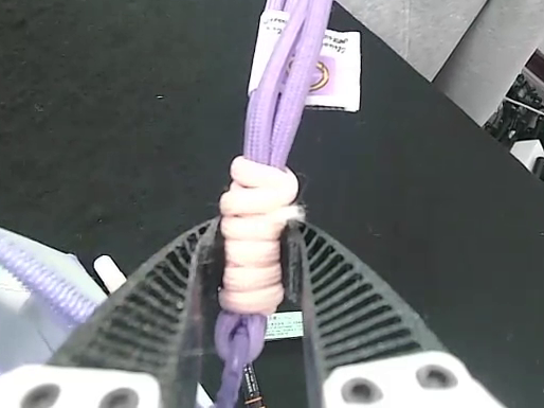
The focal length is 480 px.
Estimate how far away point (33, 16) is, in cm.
36.0
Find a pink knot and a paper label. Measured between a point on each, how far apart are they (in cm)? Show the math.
Pink knot: pixel (257, 191), depth ≈ 12.5 cm
Paper label: pixel (345, 71), depth ≈ 14.7 cm
Gap in the image plane ≈ 4.3 cm
Depth gap = 14.7 - 12.5 = 2.2 cm
Distance = √(gap in the image plane² + depth gap²) = √(4.3² + 2.2²) = 4.8 cm
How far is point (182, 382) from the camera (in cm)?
8.6
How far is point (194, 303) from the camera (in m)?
0.101
